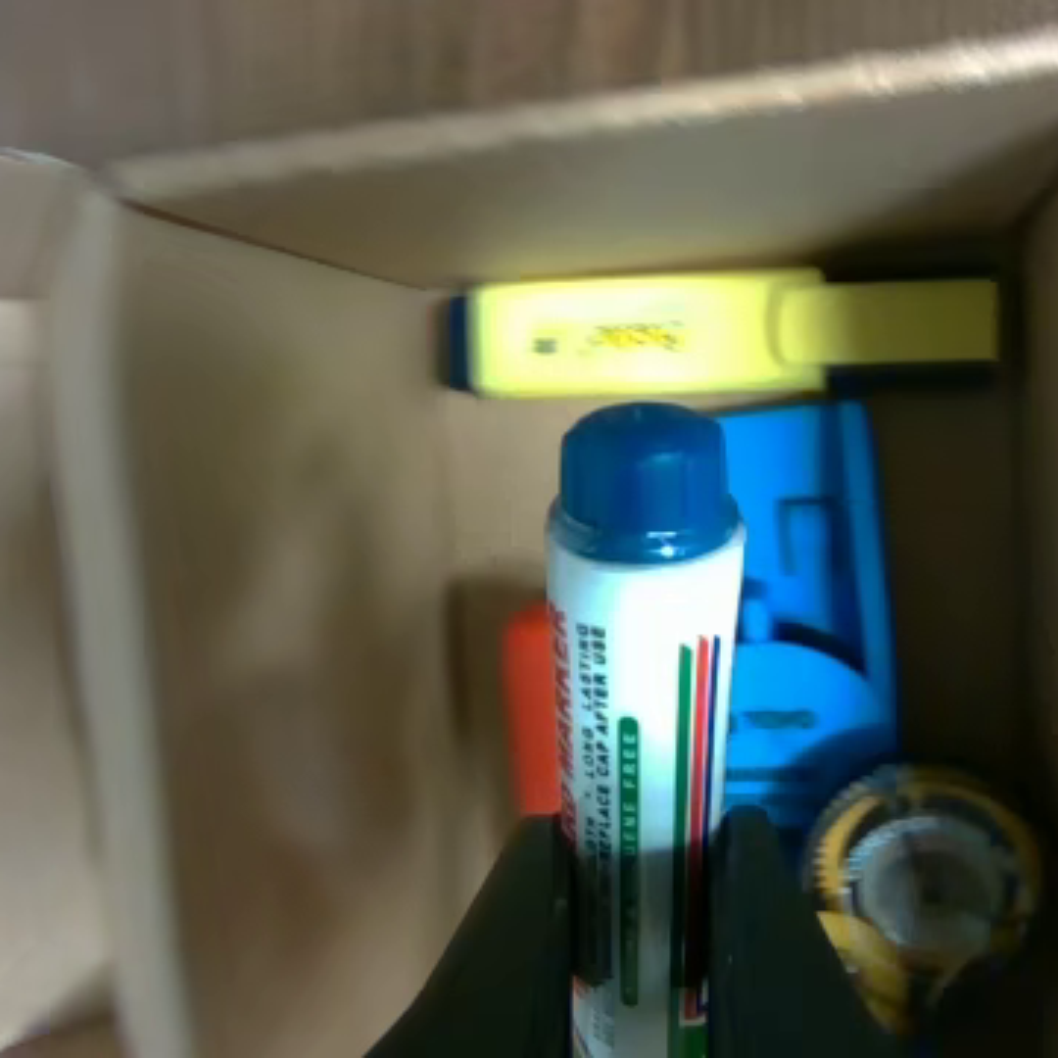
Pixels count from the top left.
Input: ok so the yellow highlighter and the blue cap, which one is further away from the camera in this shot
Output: the yellow highlighter
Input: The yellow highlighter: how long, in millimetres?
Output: 116 millimeters
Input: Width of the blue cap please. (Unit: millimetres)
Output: 12 millimeters
